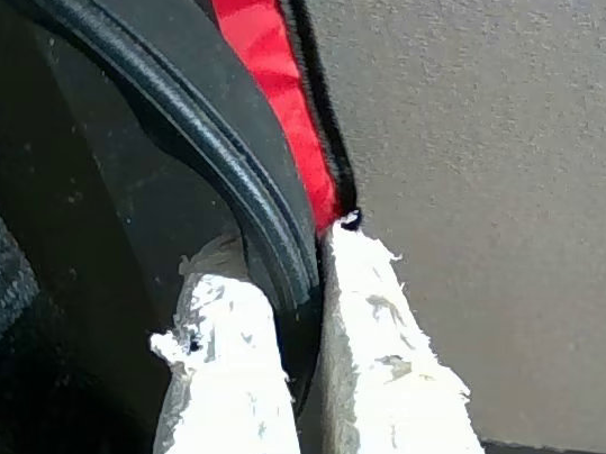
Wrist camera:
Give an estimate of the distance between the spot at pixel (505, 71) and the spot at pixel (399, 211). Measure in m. Roughly 0.084 m.
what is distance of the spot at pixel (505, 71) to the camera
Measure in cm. Roughly 31.5 cm.
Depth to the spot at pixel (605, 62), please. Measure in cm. Roughly 30.3 cm.
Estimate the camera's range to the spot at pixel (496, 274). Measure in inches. Roughly 14.7 in.
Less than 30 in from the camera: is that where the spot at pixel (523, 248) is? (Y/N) Y.
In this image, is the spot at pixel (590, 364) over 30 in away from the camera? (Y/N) N.
